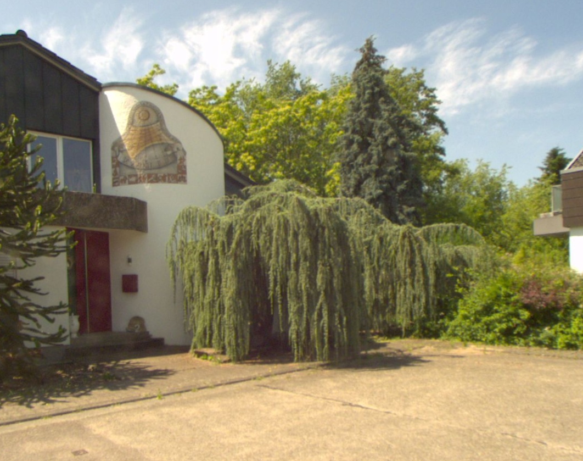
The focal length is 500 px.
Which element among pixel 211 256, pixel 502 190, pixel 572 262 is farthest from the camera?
pixel 502 190

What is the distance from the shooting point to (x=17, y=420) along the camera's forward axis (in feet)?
19.4

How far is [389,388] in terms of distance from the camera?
22.7ft

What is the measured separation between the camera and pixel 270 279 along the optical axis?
8.84 meters

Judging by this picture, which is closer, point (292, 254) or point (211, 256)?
point (292, 254)

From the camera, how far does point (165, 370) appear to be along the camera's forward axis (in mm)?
9291

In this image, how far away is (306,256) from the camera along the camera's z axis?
29.3 ft

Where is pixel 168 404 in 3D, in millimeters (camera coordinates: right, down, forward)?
(-1773, 2473, 6741)

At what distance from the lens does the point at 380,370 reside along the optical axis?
27.5 ft

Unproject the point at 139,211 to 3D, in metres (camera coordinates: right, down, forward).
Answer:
(-3.61, -0.40, 11.68)

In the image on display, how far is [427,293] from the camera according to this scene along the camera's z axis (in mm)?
12888

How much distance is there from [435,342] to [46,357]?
8.60m

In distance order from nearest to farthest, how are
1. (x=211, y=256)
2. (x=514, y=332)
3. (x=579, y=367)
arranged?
(x=579, y=367) → (x=211, y=256) → (x=514, y=332)

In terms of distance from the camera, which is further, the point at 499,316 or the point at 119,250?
the point at 119,250

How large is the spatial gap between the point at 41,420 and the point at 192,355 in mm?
4240

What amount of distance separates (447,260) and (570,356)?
4711 millimetres

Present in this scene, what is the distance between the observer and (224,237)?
9557mm

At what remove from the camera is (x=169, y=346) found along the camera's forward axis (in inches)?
469

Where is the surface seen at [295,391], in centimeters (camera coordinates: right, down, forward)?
(3, 232, 696)

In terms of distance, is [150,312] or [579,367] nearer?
[579,367]

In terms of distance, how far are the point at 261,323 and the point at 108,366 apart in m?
3.54

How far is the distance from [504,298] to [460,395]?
540 cm

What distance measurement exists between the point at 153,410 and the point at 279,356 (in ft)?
12.2
